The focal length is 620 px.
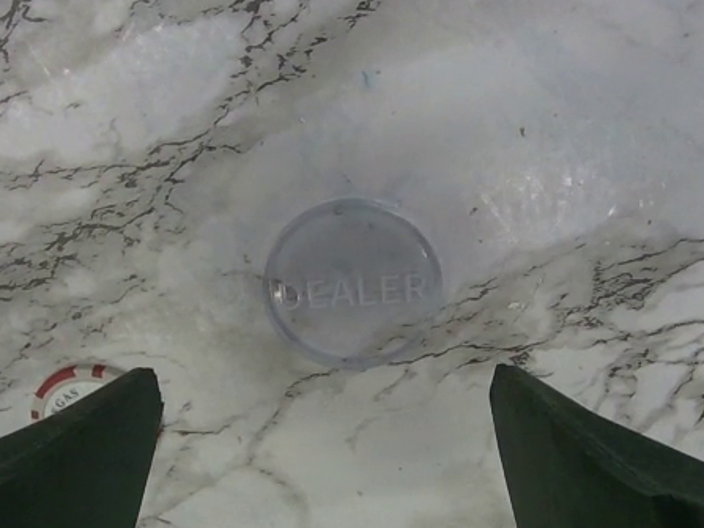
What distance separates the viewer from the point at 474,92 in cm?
16.1

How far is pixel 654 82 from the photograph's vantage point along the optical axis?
16.0 centimetres

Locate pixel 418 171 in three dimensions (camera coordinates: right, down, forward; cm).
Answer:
(1.8, -2.5, 16.7)

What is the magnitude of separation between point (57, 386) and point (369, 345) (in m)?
0.098

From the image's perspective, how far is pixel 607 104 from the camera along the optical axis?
0.162 m

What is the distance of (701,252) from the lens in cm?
17.6

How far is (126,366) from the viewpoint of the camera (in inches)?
7.37

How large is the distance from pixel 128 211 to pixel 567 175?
0.394 ft

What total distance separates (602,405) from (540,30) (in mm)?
114

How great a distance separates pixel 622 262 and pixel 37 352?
17.5 cm

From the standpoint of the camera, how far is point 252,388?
19.0 centimetres

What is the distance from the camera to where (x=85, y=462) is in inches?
4.15

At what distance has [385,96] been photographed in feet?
0.527

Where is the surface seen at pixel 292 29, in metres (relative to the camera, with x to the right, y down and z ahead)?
(-0.015, -0.057, 0.155)

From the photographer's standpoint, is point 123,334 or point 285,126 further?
point 123,334

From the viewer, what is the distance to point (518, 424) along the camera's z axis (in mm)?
126

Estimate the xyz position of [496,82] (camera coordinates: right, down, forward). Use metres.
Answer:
(0.037, -0.046, 0.160)

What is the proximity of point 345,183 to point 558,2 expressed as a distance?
0.068 metres

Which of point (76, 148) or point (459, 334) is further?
point (459, 334)

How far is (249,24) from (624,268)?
0.399 ft

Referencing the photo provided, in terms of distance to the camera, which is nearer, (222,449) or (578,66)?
(578,66)
